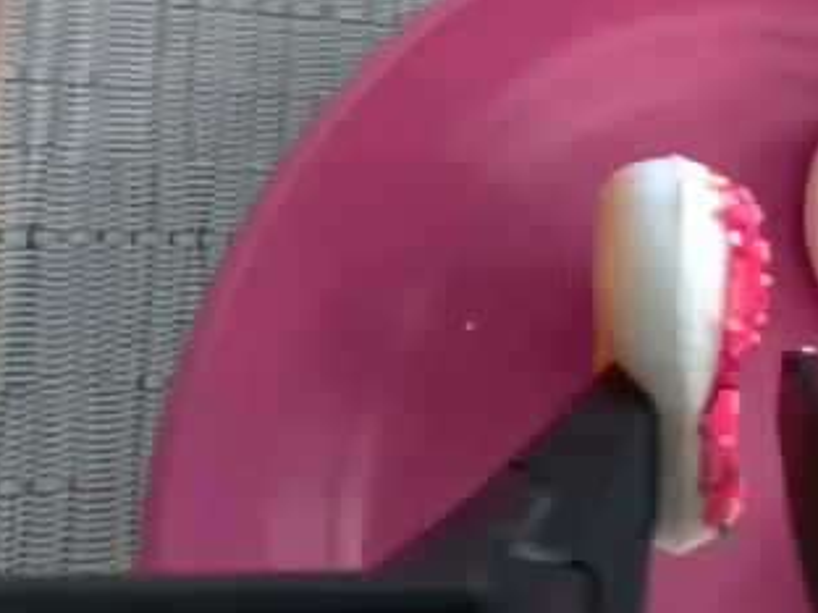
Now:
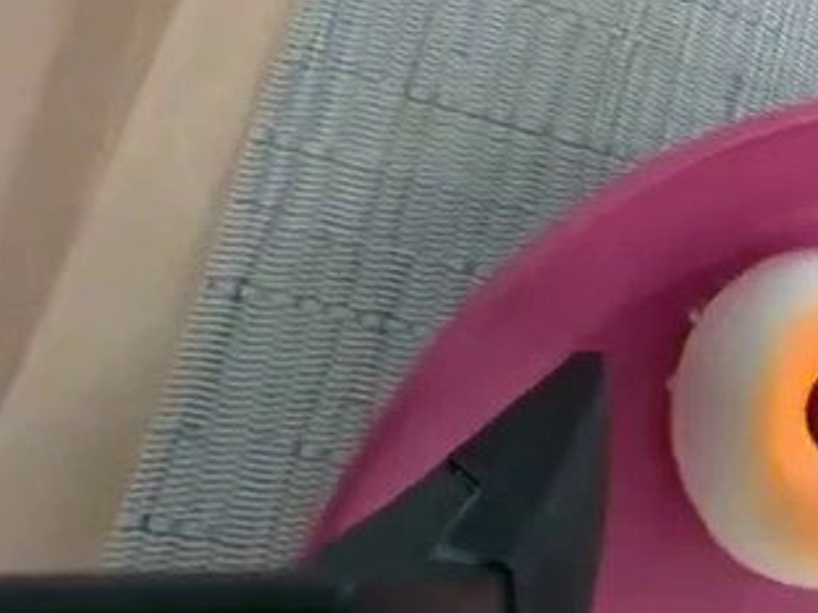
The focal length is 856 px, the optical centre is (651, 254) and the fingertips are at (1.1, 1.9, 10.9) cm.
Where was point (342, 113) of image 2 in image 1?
[95, 34]
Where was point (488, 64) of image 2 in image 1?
out of view
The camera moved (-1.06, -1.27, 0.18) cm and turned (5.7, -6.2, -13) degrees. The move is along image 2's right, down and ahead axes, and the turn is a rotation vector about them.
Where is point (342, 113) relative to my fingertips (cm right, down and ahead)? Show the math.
In image 1: (95, 34)
Lens distortion: small
With the camera's turn undone = (95, 34) rotated by (-5.7, 6.2, 13) degrees = (278, 33)
Parallax in y = 33 - 113 = -80 px
Pixels from centre = 33 - 254 = -221 px
Depth = (focal length · move down - pixels from centre · move ahead) / parallax = (856 · (-1.27) - (-221) · 0.18) / (-80) = (-1087.12 - (-39.78)) / (-80) = -1047.34 / (-80) = 13.1 cm
Right of the camera = (x - centre x) · depth / focal length = (342 - 651) · 13.1 / 856 = -4.7 cm
Down from the camera = (y - centre y) · depth / focal length = (113 - 254) · 13.1 / 856 = -2.2 cm
From the fingertips = (right, down, depth) - fingertips = (-4.7, -2.2, 13.1) - (1.1, 1.9, 10.9) = (-5.8, -4.1, 2.2) cm
Between the fingers? no
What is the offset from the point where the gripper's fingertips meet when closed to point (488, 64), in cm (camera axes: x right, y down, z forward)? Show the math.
In image 1: out of view, so can't triangulate
Depth ≈ 13.3 cm
Right of the camera = (x - centre x) · depth / focal length = (488 - 651) · 13.3 / 856 = -2.5 cm
Down from the camera = (y - centre y) · depth / focal length = (64 - 254) · 13.3 / 856 = -3.0 cm
From the fingertips = (right, down, depth) - fingertips = (-2.5, -3.0, 13.3) - (1.1, 1.9, 10.9) = (-3.6, -4.9, 2.4) cm
Between the fingers? no
